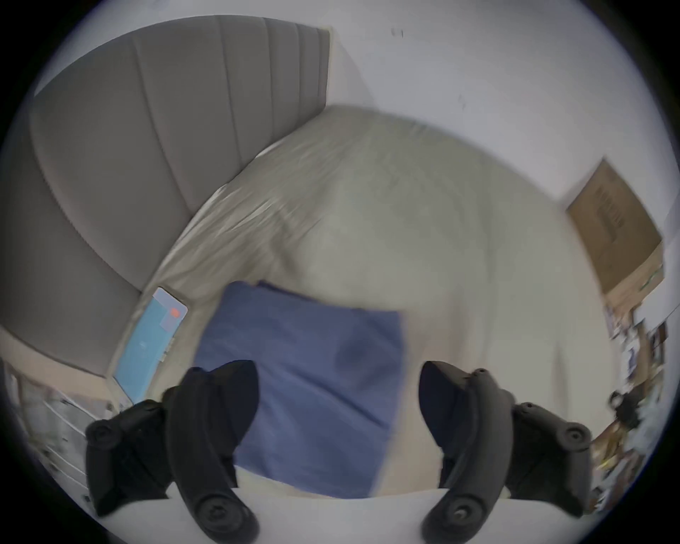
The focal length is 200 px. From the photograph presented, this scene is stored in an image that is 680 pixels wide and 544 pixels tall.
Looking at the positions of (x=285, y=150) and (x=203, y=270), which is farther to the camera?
(x=285, y=150)

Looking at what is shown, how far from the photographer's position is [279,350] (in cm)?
20.5

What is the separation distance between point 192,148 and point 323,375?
0.370m

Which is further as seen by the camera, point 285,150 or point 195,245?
point 285,150

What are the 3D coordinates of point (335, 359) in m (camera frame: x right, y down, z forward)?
(-0.006, 0.095, 0.208)

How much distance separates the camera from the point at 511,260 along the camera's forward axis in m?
0.329

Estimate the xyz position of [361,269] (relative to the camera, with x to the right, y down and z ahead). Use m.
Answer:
(0.028, -0.004, 0.268)

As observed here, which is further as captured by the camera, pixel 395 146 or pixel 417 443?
pixel 395 146

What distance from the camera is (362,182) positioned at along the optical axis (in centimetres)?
36.7

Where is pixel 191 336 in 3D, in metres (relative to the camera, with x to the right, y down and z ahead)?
(-0.180, 0.077, 0.192)

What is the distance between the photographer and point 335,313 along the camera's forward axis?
235mm

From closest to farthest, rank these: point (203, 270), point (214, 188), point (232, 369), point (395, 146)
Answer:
point (232, 369)
point (203, 270)
point (214, 188)
point (395, 146)

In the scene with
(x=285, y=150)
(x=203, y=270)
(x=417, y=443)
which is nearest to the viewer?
(x=417, y=443)

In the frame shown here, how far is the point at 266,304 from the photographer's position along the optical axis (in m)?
0.228

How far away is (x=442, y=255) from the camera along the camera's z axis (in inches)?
11.87

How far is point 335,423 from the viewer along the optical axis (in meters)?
0.173

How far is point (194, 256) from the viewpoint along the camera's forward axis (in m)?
0.245

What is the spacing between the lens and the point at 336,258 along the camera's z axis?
0.893ft

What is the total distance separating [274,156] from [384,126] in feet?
1.402

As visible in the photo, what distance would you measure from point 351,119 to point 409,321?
2.259 feet

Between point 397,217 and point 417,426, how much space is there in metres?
0.311

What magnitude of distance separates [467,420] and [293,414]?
0.182 metres

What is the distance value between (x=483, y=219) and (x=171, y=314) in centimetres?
60.6
